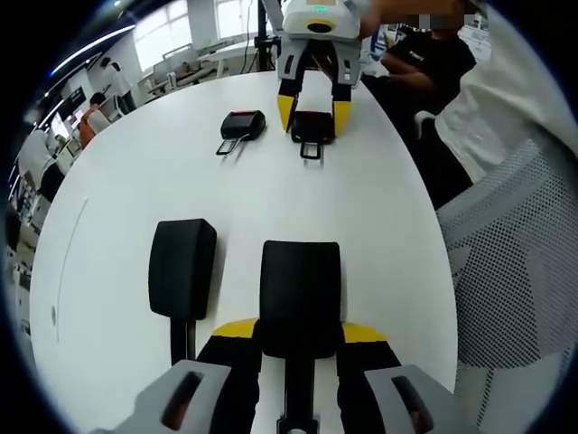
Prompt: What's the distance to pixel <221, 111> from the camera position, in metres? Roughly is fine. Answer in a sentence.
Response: Relative to the camera, pixel <221, 111> sits at a depth of 0.26 m.

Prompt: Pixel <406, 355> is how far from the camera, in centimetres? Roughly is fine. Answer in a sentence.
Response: From the lens, pixel <406, 355> is about 10 cm away.

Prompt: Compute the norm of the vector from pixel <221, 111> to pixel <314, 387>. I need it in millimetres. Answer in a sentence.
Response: The estimated distance from pixel <314, 387> to pixel <221, 111> is 378 mm.

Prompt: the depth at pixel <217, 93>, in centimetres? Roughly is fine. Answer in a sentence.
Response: In this image, the depth of pixel <217, 93> is roughly 32 cm.

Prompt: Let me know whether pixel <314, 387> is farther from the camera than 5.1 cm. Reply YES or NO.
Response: YES

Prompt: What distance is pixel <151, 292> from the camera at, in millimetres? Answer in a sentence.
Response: The z-distance from the camera to pixel <151, 292> is 104 mm.

